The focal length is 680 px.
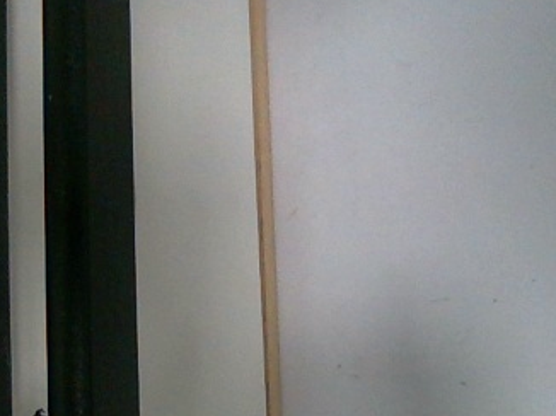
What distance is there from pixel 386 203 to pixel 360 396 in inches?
2.74

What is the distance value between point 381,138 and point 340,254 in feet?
0.146

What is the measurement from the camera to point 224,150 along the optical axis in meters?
0.230

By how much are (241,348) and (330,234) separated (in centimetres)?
5.5

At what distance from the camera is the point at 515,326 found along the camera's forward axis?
0.225 metres

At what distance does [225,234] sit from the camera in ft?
0.740

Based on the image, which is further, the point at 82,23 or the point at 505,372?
the point at 505,372

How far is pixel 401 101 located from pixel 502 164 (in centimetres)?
4.2

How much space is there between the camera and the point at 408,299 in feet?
0.784

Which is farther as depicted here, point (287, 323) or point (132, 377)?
point (287, 323)

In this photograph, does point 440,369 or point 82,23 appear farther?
point 440,369

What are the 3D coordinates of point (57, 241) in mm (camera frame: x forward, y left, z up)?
(90, 29, -4)

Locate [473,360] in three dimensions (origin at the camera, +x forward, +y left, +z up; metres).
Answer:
(0.228, -0.066, -0.052)

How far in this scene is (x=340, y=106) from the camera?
25.8cm

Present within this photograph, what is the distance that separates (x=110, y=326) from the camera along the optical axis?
93 millimetres

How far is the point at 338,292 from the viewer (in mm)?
248

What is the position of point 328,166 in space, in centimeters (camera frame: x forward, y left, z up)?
(25.6, -1.9, 1.5)

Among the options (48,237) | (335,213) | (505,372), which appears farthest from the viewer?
(335,213)

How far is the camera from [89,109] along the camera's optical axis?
3.65 inches

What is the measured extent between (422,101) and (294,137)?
0.161ft

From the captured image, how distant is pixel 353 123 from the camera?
255 mm

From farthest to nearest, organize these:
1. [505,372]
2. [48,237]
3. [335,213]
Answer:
1. [335,213]
2. [505,372]
3. [48,237]

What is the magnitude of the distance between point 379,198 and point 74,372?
17.4 cm
